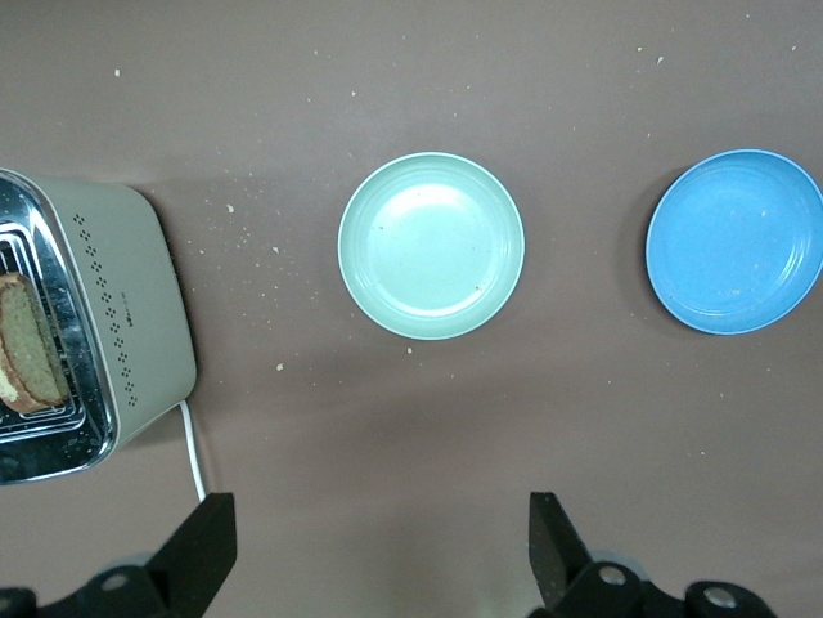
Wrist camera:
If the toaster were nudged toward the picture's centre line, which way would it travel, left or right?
Right
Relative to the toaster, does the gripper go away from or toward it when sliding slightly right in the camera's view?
Away from
